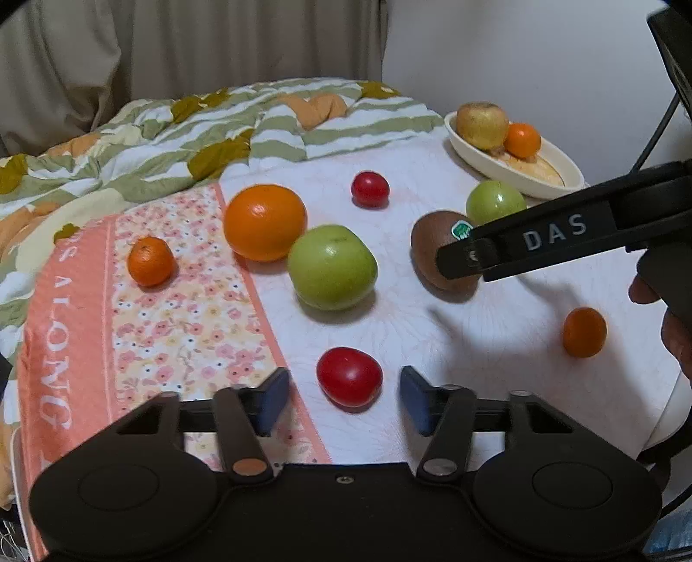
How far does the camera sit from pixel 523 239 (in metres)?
0.10

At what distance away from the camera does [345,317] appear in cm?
20.3

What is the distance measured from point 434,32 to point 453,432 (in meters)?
1.32

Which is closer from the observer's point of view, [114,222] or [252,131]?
[114,222]

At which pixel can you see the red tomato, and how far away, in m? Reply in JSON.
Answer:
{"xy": [349, 377], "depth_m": 0.156}

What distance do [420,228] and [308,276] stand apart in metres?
0.09

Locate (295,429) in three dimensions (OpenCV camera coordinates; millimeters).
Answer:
(-26, 67, 158)

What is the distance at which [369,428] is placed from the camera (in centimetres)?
16.2

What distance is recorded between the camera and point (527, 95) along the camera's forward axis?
710mm

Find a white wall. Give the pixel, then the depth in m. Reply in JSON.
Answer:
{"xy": [519, 56], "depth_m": 0.652}

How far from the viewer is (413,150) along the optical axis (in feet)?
1.15

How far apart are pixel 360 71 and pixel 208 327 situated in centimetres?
153.6

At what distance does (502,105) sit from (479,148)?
70.7 centimetres

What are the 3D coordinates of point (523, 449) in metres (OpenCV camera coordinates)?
(0.042, 0.035, 0.063)

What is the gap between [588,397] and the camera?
17.4 centimetres

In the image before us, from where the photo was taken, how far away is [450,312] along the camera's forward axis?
0.692 ft

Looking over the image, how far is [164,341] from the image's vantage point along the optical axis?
181 millimetres

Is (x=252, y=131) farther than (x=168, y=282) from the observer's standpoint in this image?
Yes
